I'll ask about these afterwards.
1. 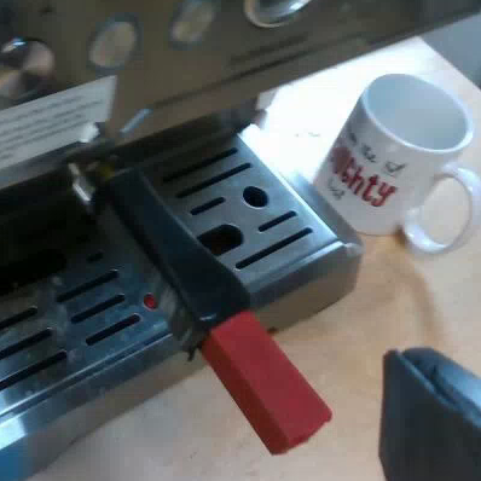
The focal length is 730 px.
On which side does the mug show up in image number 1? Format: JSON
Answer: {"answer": "right"}
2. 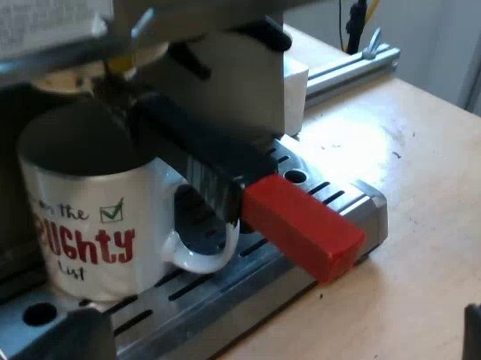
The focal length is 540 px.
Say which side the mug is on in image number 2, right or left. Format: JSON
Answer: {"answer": "left"}
